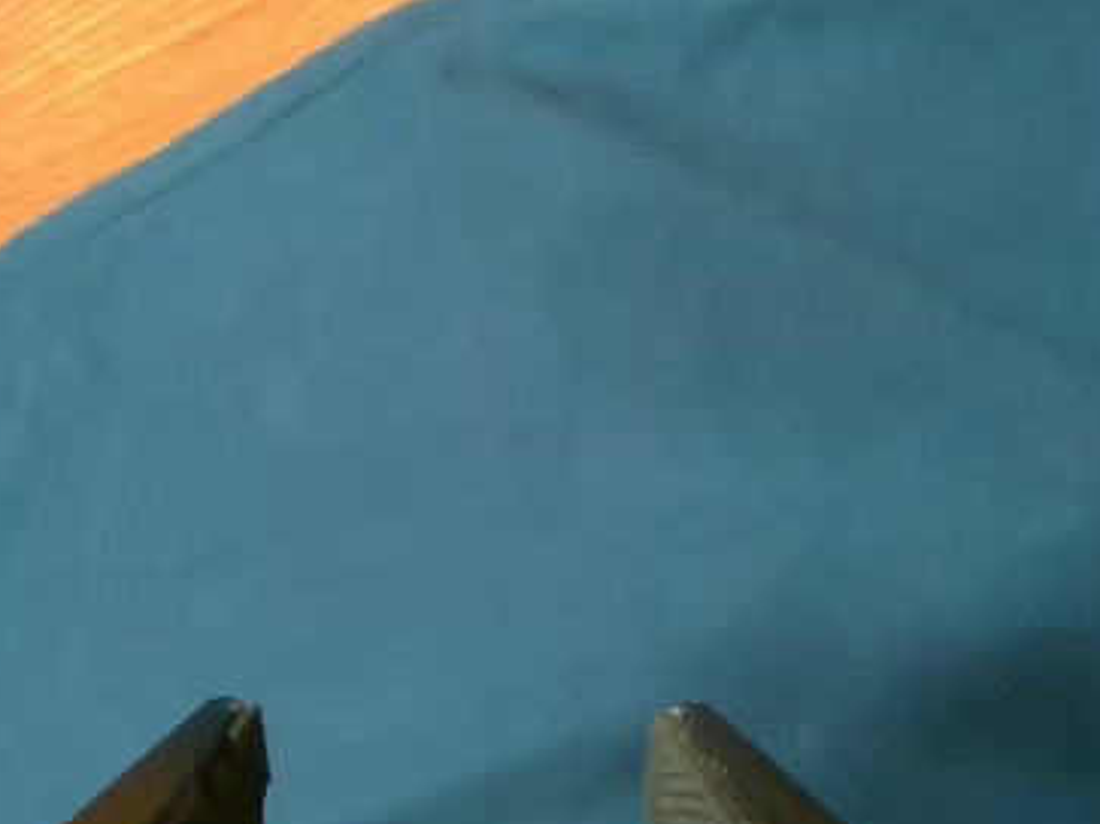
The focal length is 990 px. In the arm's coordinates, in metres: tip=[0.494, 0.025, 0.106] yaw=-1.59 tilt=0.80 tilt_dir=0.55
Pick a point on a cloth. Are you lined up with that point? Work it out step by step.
Cloth: pixel (753, 337)
Where the gripper would land if lowered straight down: (738, 683)
Error right in the picture ~ 0.007 m
Error up in the picture ~ 0.069 m
Picture right, in the arm's axes = (cos(yaw), sin(yaw)) = (cos(-1.59), sin(-1.59)) = (-0.019, -1.000)
Picture up, in the arm's axes = (-sin(yaw), cos(yaw)) = (1.000, -0.019)
Move = error right * picture right + error up * picture up = 0.007 * (-0.019, -1.000) + 0.069 * (1.000, -0.019) = (0.069, -0.008) m
Target = tip + move = (0.494, 0.025) + (0.069, -0.008) = (0.563, 0.017) m
Length of the move = sqrt(0.069**2 + (-0.008)**2) = 0.069 m
Lined up (within 0.02 m)? 0.069 >= 0.02, so no
